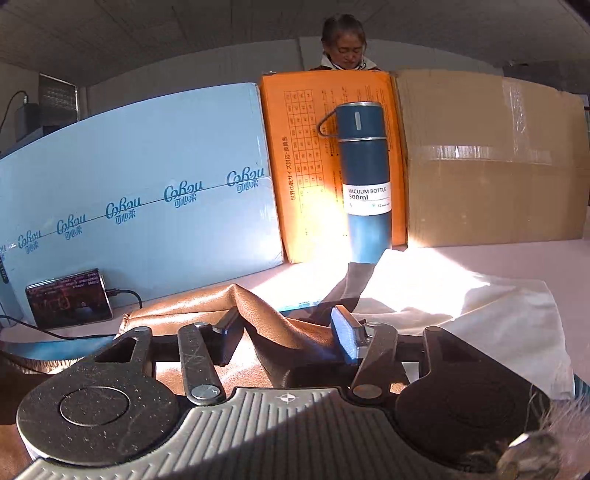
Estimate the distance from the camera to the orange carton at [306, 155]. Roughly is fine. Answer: 38 centimetres.
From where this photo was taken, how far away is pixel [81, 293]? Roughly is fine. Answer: 30 centimetres.
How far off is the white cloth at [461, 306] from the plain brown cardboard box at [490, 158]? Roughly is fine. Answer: 26 centimetres.
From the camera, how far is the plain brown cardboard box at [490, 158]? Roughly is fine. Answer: 32 centimetres.
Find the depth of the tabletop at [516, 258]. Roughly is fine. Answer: 31 centimetres.
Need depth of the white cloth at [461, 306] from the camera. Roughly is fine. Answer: 21 centimetres.
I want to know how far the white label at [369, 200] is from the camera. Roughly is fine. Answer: 33 centimetres.
